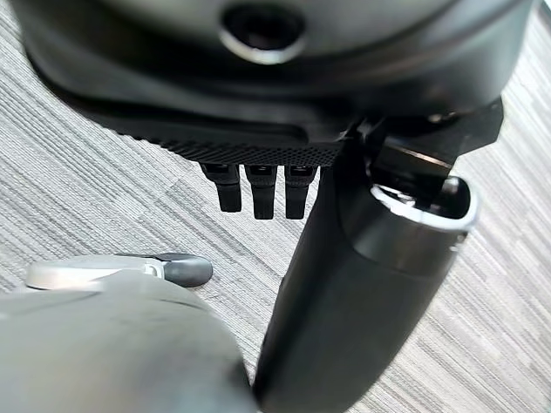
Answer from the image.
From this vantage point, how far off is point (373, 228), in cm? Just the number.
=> 6.4
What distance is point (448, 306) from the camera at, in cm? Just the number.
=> 81.7
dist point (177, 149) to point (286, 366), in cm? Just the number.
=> 7.5
